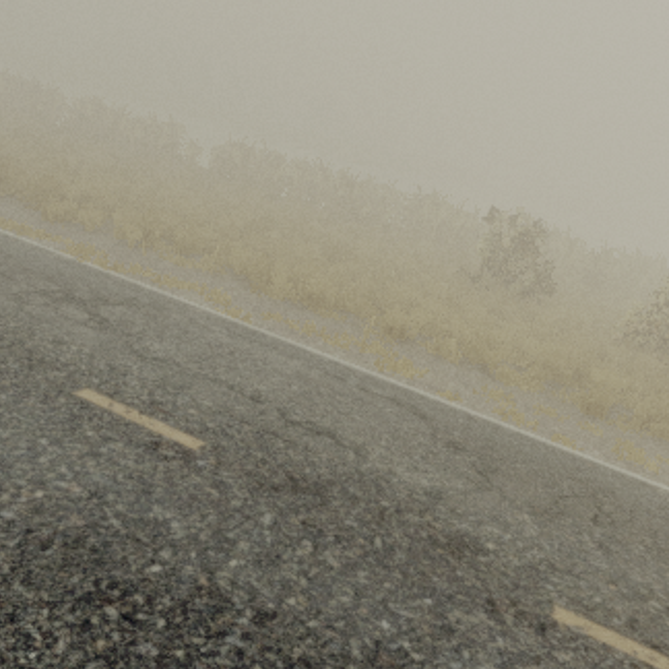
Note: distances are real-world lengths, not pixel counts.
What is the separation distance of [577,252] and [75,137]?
1909 centimetres

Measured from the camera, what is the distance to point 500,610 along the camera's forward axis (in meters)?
4.99

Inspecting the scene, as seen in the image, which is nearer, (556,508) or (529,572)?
(529,572)

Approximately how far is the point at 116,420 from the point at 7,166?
11433 millimetres

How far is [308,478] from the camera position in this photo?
20.7 ft

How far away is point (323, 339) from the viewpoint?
427 inches

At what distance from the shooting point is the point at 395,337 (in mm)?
11787

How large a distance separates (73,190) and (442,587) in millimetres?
13659

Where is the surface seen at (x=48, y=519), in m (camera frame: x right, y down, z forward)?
(-2.03, 1.34, 5.19)

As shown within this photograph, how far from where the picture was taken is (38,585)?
458cm

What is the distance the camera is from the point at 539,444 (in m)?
8.31

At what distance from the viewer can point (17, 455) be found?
5868 mm

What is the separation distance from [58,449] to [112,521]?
112 cm

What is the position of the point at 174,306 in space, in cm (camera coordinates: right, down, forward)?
(-234, -43, 1048)

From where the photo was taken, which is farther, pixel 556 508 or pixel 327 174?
pixel 327 174

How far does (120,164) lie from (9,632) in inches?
829

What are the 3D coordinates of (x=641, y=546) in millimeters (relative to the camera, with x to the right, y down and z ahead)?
(3076, 2113, 6265)

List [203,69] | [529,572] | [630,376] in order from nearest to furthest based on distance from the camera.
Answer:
[529,572], [630,376], [203,69]

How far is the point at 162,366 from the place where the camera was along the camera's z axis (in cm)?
810

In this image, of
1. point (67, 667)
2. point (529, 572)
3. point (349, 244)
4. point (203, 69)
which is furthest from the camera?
point (203, 69)

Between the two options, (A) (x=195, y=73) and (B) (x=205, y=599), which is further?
(A) (x=195, y=73)

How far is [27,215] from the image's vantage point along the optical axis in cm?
1461
